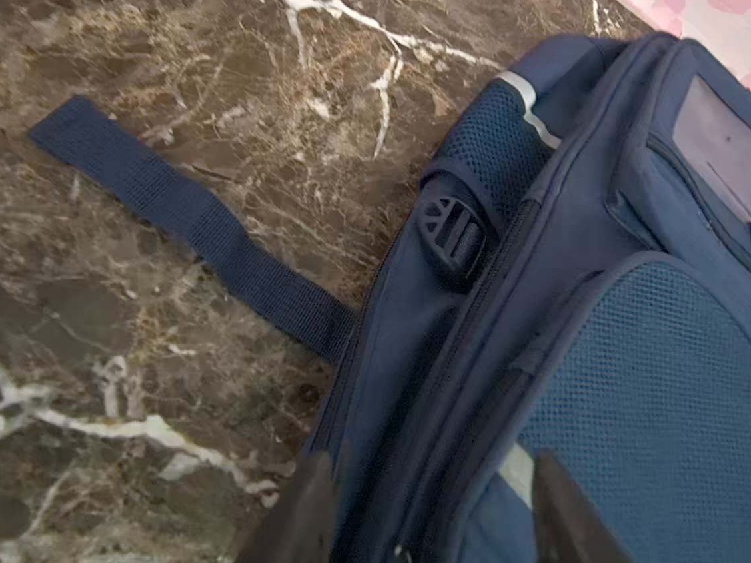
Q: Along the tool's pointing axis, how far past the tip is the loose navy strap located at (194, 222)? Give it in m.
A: About 0.120 metres.
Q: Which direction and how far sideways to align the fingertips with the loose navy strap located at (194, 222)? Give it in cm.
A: 10.4 centimetres left.
